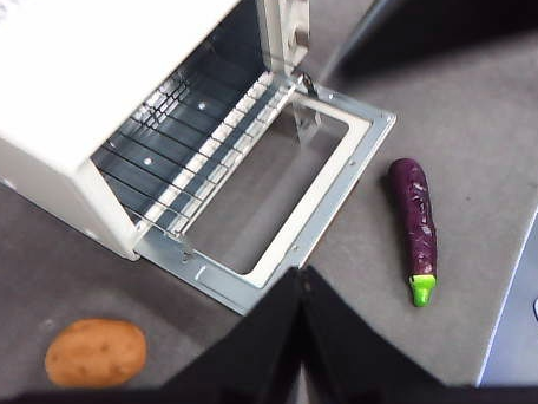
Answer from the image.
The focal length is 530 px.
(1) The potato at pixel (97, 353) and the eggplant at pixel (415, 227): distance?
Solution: Approximately 33.8 cm.
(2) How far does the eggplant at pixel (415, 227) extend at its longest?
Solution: Approximately 16.3 cm.
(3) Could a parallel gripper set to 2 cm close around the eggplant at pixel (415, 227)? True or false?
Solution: False.
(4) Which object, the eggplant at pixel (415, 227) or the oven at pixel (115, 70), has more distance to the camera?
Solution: The eggplant.
